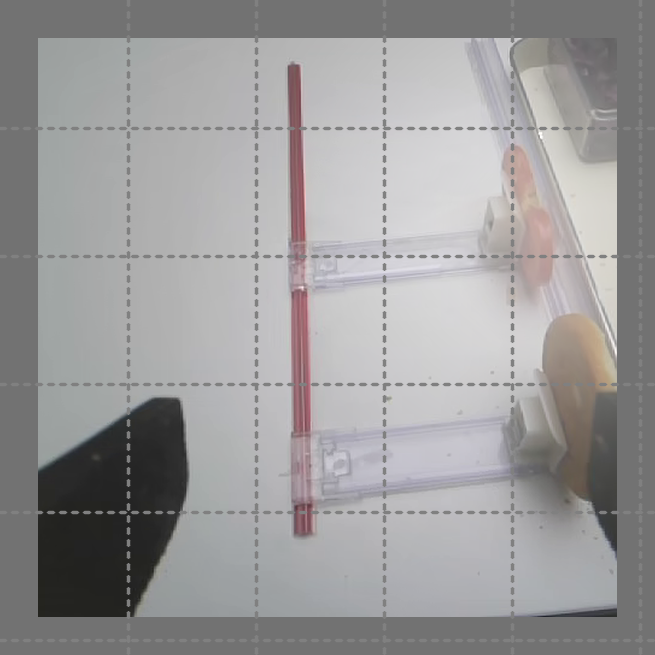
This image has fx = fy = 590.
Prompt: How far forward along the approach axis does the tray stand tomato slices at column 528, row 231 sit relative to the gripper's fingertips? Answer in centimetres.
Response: 24.1 cm

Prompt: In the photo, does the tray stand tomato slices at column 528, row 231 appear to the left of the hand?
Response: no

